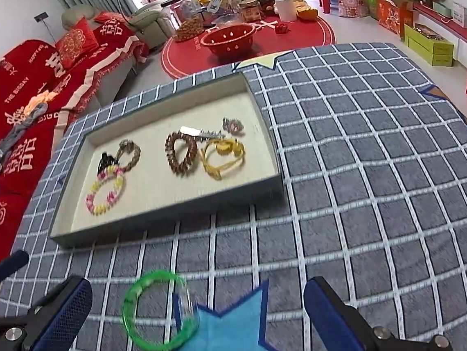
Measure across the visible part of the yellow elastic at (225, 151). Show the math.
True span: about 5.0 cm
Edges: (204, 168), (239, 142)
Apparent span = sqrt((239 - 204)^2 + (168 - 142)^2) = 44 px
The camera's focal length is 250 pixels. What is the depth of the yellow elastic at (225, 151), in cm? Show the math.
Distance from the camera = focal length * true span / apparent span = 250 * 5.0 / 44 = 28.4 cm
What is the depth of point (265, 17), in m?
0.844
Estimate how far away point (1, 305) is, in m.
0.318
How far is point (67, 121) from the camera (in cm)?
110.2
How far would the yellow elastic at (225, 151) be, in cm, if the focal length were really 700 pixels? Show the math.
Distance from the camera = focal length * true span / apparent span = 700 * 5.0 / 44 = 79.5 cm
